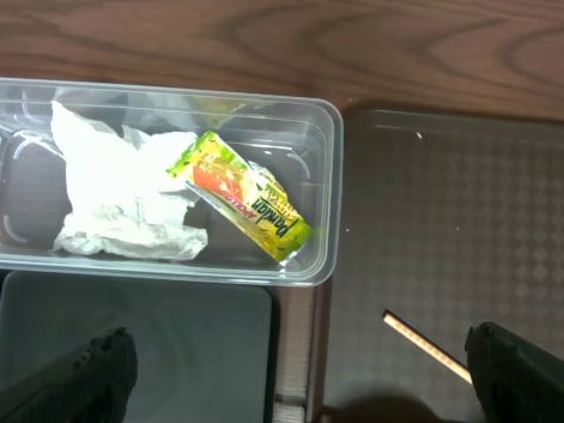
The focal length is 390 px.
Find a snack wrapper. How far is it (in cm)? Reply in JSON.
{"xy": [232, 182], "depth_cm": 35.0}
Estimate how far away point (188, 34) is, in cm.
39.6
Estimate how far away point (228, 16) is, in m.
0.399
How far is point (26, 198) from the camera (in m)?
0.367
